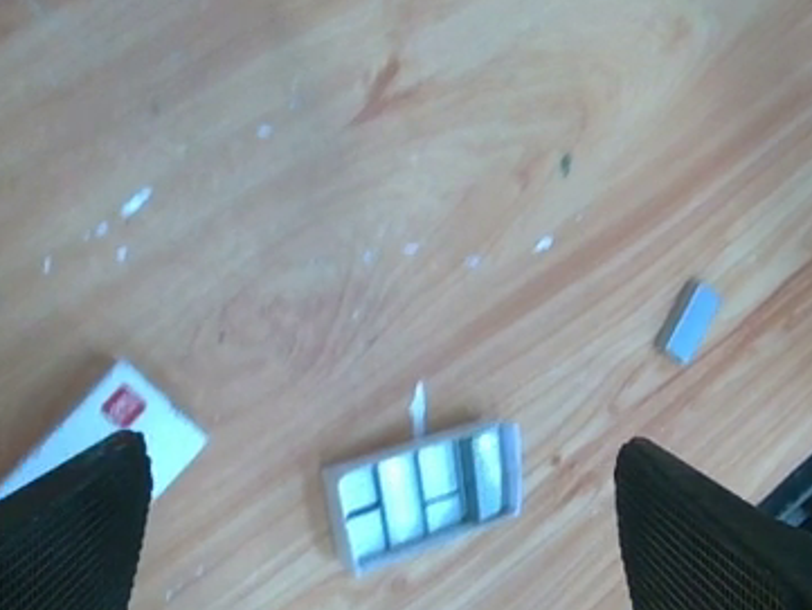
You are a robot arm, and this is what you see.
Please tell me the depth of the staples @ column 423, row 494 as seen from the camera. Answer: 29 cm
